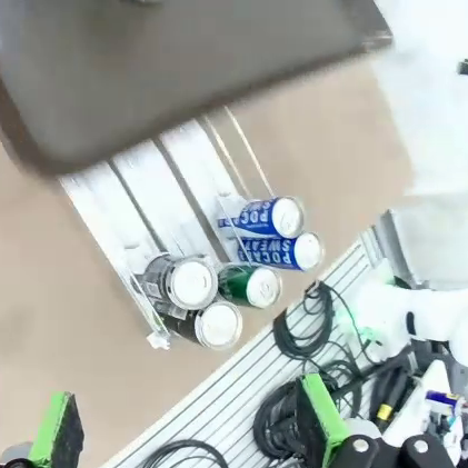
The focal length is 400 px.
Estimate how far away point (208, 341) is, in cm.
42.6
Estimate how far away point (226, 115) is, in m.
0.589
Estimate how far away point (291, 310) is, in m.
0.841
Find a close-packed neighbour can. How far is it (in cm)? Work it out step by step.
Pixel: (278, 217)
Endpoints: (261, 200), (261, 235)
Size in pixels = 235 − 200 = 35 px
Real size ≈ 4.3 cm
Distance = focal length × real size / size in pixels = 400 × 4.3 / 35 = 49.1 cm
